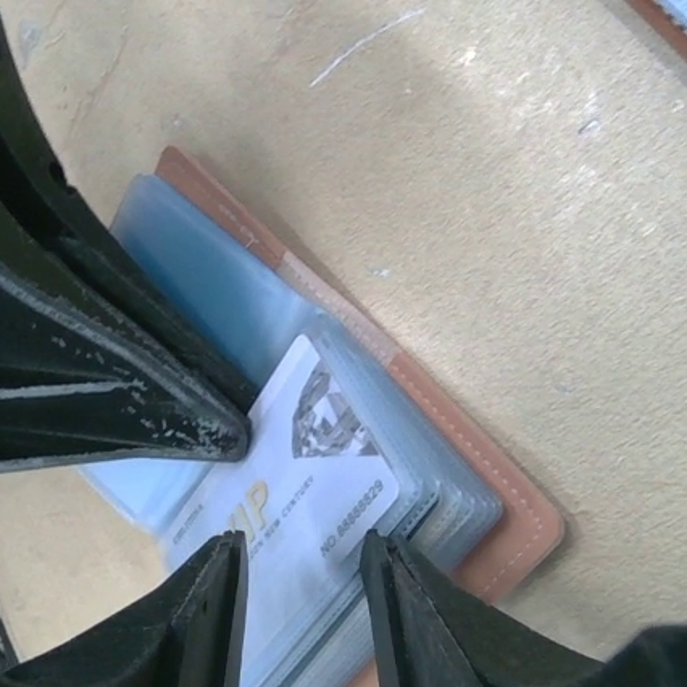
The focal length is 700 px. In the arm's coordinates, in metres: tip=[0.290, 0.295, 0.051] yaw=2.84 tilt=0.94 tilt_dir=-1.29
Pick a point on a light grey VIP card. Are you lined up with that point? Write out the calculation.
Light grey VIP card: pixel (312, 487)
Going straight down, the gripper lands at: (350, 507)
Offset right in the picture ≈ -0.013 m
Offset up in the picture ≈ 0.002 m
Picture right, in the arm's axes = (cos(yaw), sin(yaw)) = (cos(2.84), sin(2.84)) = (-0.955, 0.297)
Picture up, in the arm's axes = (-sin(yaw), cos(yaw)) = (-0.297, -0.955)
Move = offset right · picture right + offset up · picture up = -0.013 · (-0.955, 0.297) + 0.002 · (-0.297, -0.955) = (0.012, -0.006) m
Goal = tip + move = (0.290, 0.295) + (0.012, -0.006) = (0.302, 0.289) m
Length of the move = √(0.012² + (-0.006)²) = 0.013 m
Lined up (within 0.02 m)? 0.013 < 0.02, so yes
